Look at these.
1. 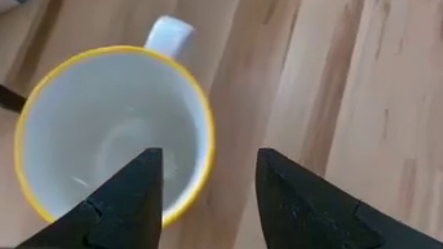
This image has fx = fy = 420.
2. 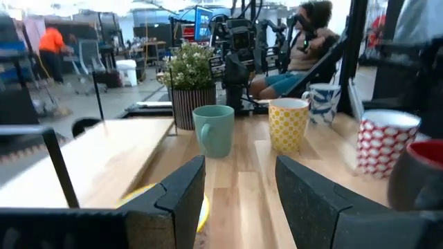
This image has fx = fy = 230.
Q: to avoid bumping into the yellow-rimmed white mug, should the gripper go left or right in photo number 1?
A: Right.
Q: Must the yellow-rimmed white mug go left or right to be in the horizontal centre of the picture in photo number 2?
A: Left.
